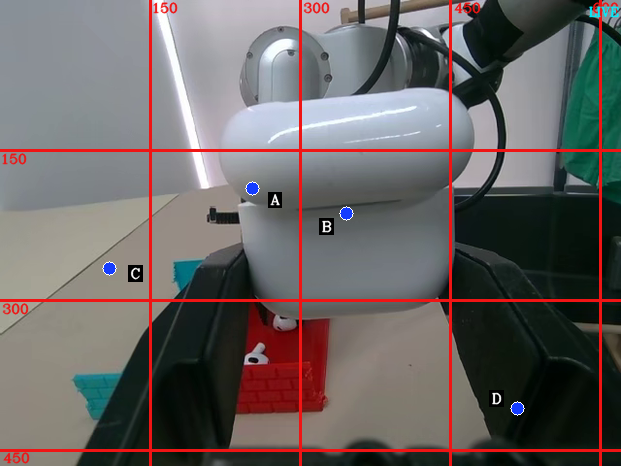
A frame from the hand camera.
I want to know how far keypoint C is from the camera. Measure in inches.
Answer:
Around 17.3 inches.
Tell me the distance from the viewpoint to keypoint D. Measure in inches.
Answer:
Around 2.5 inches.
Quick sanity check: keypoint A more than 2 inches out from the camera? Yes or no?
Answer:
Yes.
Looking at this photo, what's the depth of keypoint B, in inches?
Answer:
Around 3.2 inches.
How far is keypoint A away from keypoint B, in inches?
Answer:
Around 0.8 inches.
